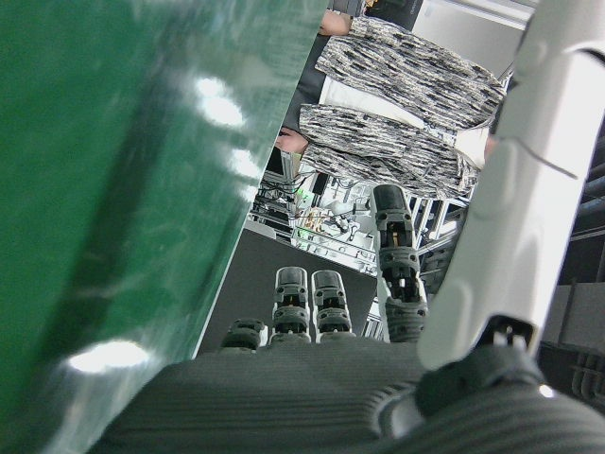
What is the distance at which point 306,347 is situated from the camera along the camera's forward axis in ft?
0.375

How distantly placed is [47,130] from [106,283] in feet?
0.187

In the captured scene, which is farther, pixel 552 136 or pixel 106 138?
pixel 106 138

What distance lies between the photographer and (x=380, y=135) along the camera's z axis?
1.514 metres

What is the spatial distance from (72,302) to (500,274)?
103 millimetres

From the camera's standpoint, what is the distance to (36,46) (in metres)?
0.074

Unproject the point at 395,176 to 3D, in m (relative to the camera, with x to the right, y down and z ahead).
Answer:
(0.327, -0.192, 1.565)

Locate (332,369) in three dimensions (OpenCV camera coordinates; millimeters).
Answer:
(7, 32, 102)

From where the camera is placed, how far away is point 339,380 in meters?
0.097

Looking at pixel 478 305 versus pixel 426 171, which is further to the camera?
pixel 426 171

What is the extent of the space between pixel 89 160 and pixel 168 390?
0.055 meters

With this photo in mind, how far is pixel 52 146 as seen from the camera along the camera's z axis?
0.284 feet

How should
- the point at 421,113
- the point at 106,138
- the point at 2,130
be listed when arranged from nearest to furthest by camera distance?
the point at 2,130
the point at 106,138
the point at 421,113

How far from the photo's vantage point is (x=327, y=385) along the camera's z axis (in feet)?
0.314

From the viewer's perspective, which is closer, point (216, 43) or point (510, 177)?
point (510, 177)

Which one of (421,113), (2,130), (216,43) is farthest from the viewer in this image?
(421,113)

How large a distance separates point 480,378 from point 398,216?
12.5 centimetres

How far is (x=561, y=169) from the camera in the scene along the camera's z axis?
0.269 ft

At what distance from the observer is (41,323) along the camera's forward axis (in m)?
0.105

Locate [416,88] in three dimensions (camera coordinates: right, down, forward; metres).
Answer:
(0.364, -0.459, 1.419)

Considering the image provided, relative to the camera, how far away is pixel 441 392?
8.5cm

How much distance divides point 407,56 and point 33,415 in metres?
1.560

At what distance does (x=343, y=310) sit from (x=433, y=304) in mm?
149
